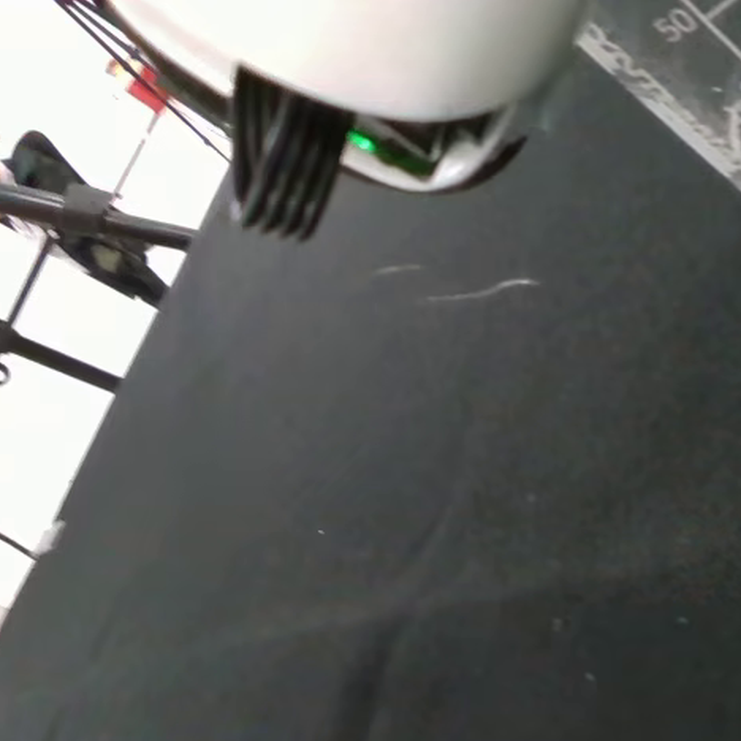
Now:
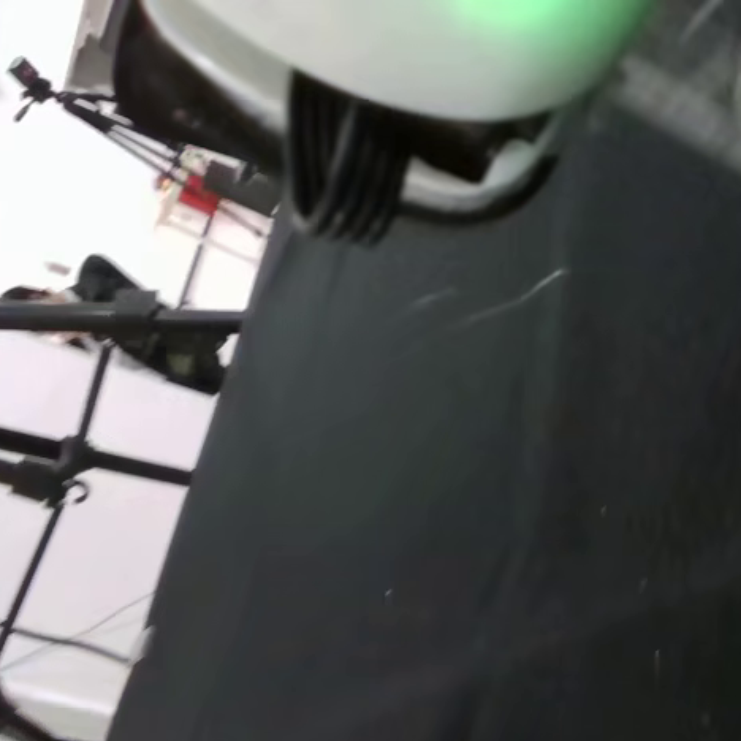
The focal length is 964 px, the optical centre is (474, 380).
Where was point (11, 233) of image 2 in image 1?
out of view
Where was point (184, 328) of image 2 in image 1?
[131, 233]
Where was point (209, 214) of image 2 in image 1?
[157, 111]
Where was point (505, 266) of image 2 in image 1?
[474, 258]
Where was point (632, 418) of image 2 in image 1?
[568, 423]
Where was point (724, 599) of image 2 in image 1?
[619, 587]
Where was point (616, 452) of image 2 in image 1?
[550, 449]
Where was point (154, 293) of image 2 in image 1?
[109, 196]
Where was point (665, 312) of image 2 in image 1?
[612, 338]
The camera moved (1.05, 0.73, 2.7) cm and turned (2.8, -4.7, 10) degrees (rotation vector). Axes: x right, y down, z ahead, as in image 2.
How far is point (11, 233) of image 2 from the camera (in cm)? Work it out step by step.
Match in image 1: out of view, so can't triangulate
Depth by eye ≈ 489.9 cm
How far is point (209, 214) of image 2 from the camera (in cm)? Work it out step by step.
Match in image 1: (157, 111)
Lens distortion: small
Without the rotation = (157, 111) rotated by (-2.8, 4.7, -10) degrees = (209, 217)
Parallax in y = 217 - 214 = 3 px, too small to triangulate
Depth by eye ≈ 564.6 cm
